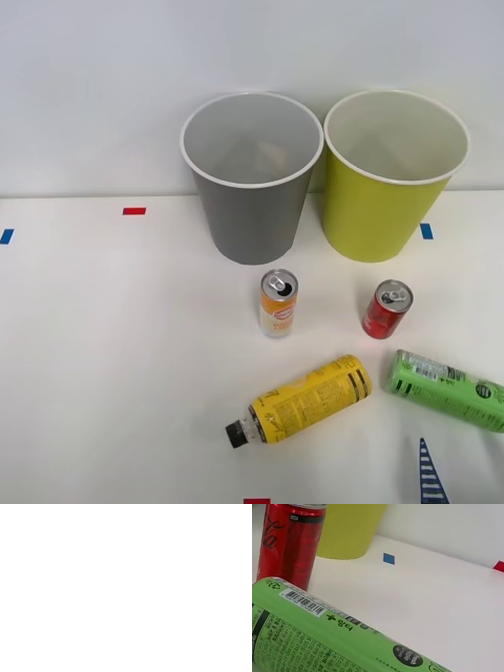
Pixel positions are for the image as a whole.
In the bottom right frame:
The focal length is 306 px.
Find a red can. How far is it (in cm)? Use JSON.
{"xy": [292, 544], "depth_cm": 26.5}
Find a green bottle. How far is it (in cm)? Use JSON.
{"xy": [345, 668], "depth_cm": 17.9}
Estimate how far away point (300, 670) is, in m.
0.189
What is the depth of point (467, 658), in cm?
31.5
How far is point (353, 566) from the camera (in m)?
0.428
